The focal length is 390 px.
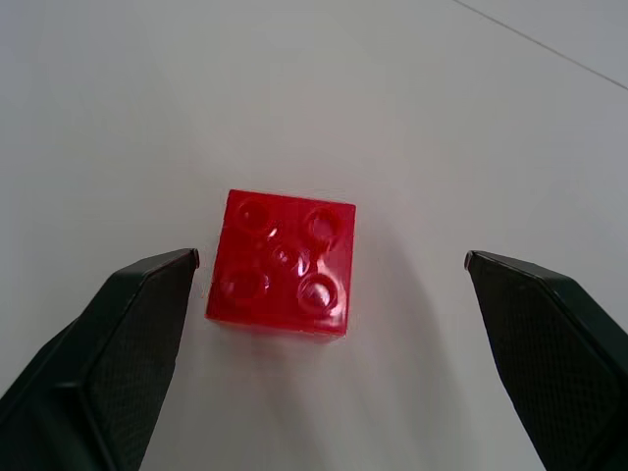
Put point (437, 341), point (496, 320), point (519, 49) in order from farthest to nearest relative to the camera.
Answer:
point (519, 49)
point (437, 341)
point (496, 320)

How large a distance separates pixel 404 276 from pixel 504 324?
0.04 meters

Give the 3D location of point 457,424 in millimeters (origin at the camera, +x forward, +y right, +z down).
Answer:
(106, 41, 52)

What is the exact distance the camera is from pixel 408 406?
0.356 feet

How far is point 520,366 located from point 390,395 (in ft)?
0.15

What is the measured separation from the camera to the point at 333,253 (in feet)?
0.31

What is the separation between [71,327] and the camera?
61mm

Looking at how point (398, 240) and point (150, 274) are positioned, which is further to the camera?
point (398, 240)

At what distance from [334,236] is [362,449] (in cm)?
5.9

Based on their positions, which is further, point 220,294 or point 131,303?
point 220,294

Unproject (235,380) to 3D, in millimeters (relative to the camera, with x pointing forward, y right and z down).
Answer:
(107, -20, 40)

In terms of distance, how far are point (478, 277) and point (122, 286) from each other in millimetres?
78

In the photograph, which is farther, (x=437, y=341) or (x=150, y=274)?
(x=437, y=341)

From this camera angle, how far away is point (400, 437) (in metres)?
0.11

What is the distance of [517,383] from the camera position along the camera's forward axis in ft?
0.25

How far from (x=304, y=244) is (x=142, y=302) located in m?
0.04

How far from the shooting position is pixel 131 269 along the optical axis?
0.07 meters

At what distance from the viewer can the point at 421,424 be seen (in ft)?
0.35

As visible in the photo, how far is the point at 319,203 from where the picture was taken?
0.317 feet

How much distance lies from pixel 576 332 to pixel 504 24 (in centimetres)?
17.3

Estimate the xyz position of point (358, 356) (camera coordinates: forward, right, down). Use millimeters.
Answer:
(113, 15, 36)

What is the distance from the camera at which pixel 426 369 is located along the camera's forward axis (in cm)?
11.2

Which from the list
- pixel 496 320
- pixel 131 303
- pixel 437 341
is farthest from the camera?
pixel 437 341
